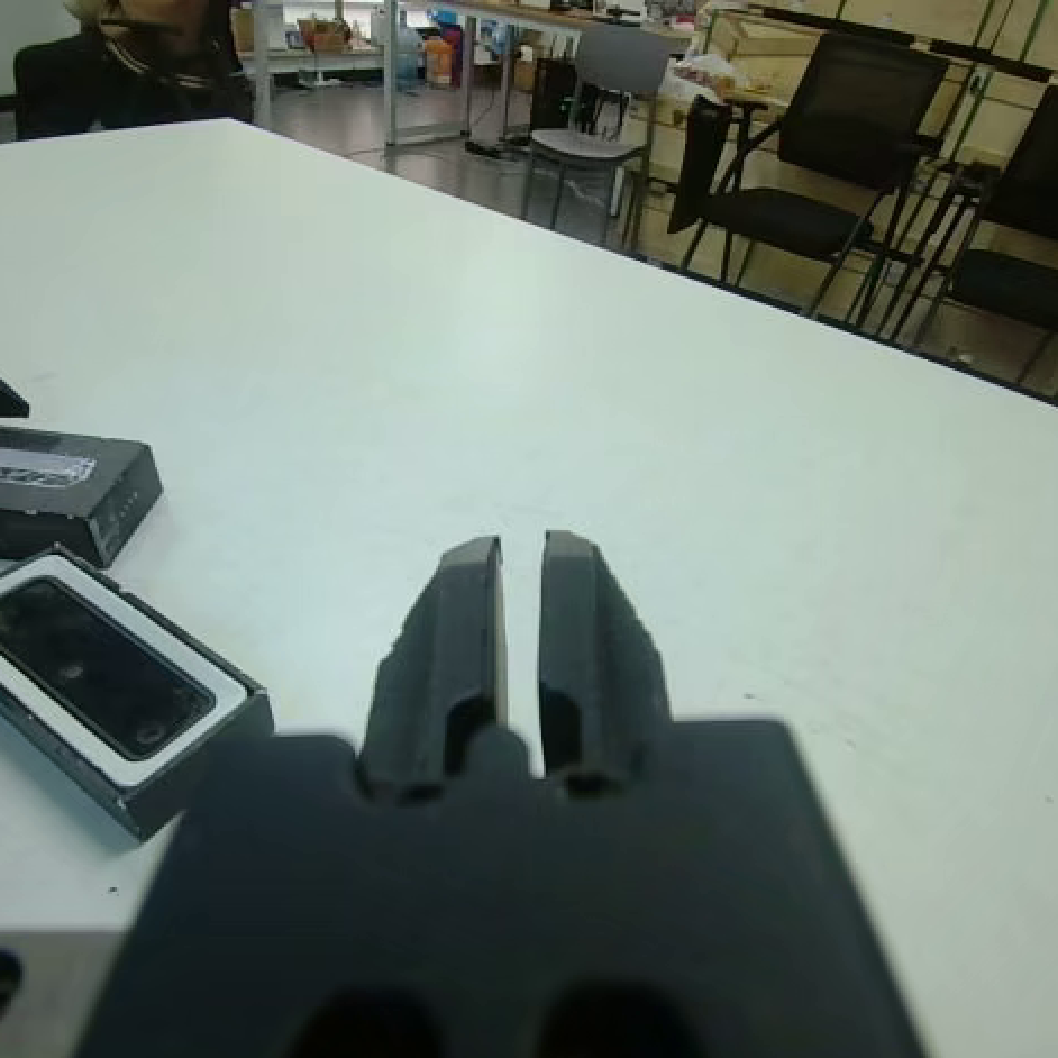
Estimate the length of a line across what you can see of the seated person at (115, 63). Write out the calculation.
Actual size ≈ 59.5 cm
Opposite edges: (13, 73), (235, 53)
Apparent size = √((235 - 13)² + (73 - 53)²) = 223 px
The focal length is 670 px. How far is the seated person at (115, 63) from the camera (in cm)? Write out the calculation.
Distance from the camera = focal length × actual size / apparent size = 670 × 59.5 / 223 = 178.8 cm
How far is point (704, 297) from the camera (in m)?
0.582
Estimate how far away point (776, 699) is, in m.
0.254
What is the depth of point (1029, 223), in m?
1.886
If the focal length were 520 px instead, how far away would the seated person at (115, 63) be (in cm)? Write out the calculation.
Distance from the camera = focal length × actual size / apparent size = 520 × 59.5 / 223 = 138.7 cm
